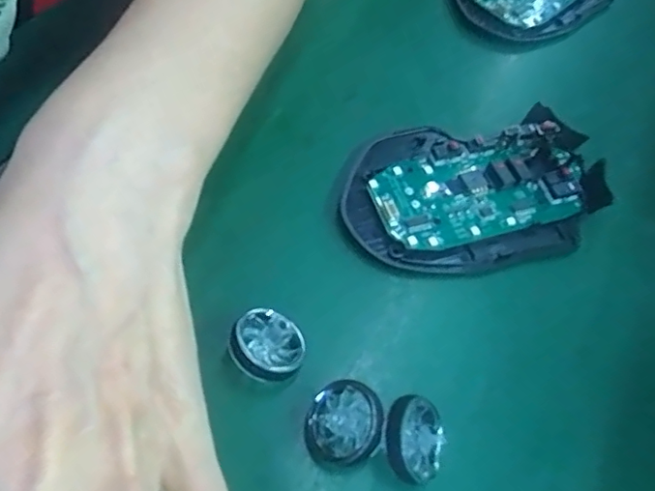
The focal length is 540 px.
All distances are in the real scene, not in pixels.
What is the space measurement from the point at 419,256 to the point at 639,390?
339mm

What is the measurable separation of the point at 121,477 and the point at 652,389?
44.4 cm

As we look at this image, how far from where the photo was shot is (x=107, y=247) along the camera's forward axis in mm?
136

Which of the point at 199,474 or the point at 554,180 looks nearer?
the point at 199,474

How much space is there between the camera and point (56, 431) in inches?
4.71

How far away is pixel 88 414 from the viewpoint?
124 millimetres

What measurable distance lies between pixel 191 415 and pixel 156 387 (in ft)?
0.04

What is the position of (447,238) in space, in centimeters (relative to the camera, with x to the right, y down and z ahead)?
(4.9, -0.3, 21.9)

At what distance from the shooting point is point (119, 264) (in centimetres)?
13.8

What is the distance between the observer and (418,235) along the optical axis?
216mm

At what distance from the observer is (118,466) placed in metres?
0.12

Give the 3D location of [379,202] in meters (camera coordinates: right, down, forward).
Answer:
(0.022, -0.018, 0.222)

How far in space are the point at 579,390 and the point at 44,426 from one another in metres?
0.47

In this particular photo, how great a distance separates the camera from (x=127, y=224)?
0.461 feet

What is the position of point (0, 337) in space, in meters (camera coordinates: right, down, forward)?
(-0.074, 0.021, 0.123)

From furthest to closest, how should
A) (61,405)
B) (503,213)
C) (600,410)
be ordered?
(600,410) → (503,213) → (61,405)

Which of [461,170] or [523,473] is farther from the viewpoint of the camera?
[523,473]

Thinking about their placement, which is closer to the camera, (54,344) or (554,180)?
(54,344)

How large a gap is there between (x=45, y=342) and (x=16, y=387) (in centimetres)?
1.1

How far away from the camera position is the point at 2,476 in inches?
4.56

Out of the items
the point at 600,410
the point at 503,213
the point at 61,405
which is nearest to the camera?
the point at 61,405

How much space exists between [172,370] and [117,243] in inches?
1.43

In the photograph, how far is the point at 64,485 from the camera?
0.387 feet
